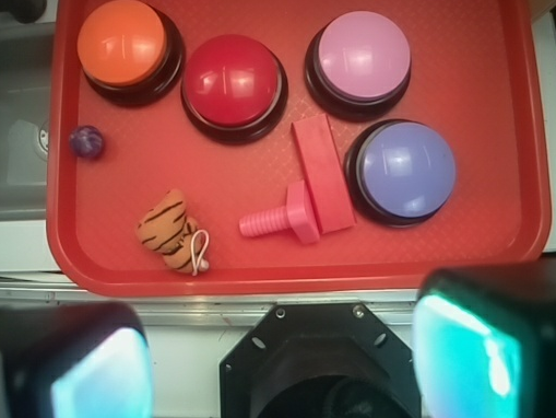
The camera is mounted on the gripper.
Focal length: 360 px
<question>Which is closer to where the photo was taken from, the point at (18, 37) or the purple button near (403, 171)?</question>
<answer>The nearer one is the purple button near (403, 171).</answer>
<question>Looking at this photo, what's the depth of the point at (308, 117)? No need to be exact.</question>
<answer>Somewhere near 11 inches.</answer>
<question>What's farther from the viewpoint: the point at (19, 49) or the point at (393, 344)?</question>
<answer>The point at (19, 49), it's more distant.</answer>
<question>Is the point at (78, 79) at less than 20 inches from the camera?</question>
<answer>yes</answer>
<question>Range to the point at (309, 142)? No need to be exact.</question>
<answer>It's roughly 11 inches from the lens.</answer>
